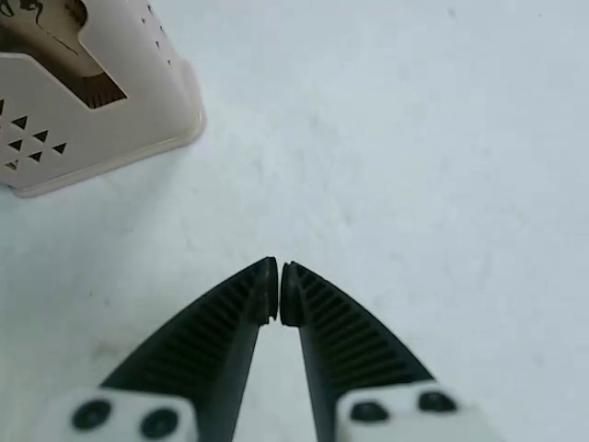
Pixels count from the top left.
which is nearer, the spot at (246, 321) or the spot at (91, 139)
the spot at (246, 321)
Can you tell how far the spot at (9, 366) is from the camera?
about 24.7 cm
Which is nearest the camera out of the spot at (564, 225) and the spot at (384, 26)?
the spot at (564, 225)
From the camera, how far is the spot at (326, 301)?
about 11.6 cm
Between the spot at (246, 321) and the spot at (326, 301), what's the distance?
about 2.3 cm
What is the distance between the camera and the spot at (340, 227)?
about 24.6 cm
